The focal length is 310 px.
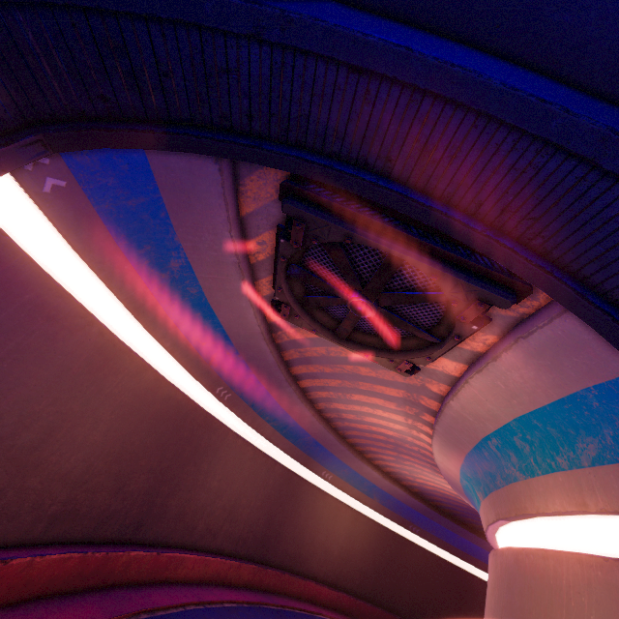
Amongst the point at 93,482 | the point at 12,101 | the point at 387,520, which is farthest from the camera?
the point at 387,520

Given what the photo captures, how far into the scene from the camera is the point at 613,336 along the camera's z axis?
539 cm

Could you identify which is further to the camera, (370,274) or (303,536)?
(303,536)

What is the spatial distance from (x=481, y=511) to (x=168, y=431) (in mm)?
15332

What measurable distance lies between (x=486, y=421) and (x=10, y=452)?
14.2 meters

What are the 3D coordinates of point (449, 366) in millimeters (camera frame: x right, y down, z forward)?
(4886, 1978, 10820)

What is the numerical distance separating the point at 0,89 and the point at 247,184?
14.8ft

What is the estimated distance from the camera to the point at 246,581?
2086 centimetres

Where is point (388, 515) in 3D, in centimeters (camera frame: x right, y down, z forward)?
(828, 2158, 3250)

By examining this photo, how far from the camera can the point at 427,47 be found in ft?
14.3

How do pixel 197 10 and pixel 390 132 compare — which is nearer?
pixel 197 10

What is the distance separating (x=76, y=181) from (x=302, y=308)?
6911 millimetres

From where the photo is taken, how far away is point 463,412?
11.1 meters

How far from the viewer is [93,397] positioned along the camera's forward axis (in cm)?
1035

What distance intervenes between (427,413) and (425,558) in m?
30.0

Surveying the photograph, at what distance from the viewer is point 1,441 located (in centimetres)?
804

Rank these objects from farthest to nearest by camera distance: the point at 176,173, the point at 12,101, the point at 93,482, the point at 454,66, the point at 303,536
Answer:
the point at 303,536 > the point at 93,482 > the point at 176,173 > the point at 12,101 > the point at 454,66

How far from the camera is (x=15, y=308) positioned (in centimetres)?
725

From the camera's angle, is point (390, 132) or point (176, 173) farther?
point (176, 173)

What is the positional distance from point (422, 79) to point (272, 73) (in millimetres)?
2466

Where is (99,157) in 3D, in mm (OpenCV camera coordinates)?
(-4479, -3243, 6590)

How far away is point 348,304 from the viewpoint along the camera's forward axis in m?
9.09

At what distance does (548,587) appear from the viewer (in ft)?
26.8
